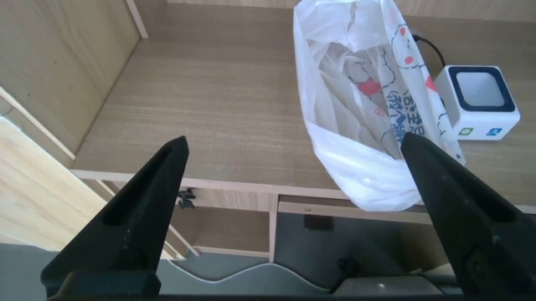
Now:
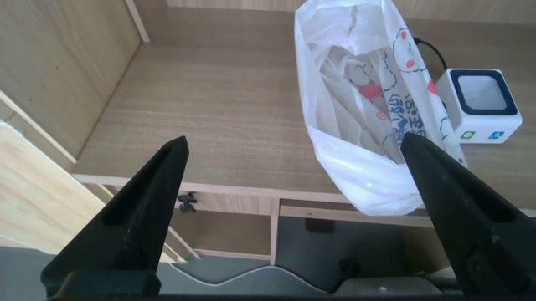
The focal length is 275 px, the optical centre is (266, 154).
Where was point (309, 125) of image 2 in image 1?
[308, 121]
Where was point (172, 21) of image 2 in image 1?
[171, 17]
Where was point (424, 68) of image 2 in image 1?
[422, 65]
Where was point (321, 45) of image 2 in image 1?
[320, 42]
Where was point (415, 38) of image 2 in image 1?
[414, 35]
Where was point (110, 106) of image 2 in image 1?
[109, 102]
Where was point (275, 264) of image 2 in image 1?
[274, 261]
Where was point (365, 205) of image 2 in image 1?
[363, 201]
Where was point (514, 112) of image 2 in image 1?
[512, 108]
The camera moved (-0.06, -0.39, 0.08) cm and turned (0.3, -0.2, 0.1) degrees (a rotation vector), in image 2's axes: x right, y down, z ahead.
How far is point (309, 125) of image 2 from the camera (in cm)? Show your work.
In image 1: (308, 121)
Lens distortion: small
Without the rotation = (308, 121) rotated by (-0.3, 0.2, -0.1) degrees = (309, 122)
Disparity in y = 122 - 125 = -3 px, too small to triangulate
Estimated depth ≈ 34.0 cm
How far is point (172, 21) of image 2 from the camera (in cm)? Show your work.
In image 1: (171, 17)
Lens distortion: small
Without the rotation = (171, 17) rotated by (-0.3, 0.2, -0.1) degrees = (172, 19)
Disparity in y = 19 - 21 = -2 px, too small to triangulate
Estimated depth ≈ 63.8 cm
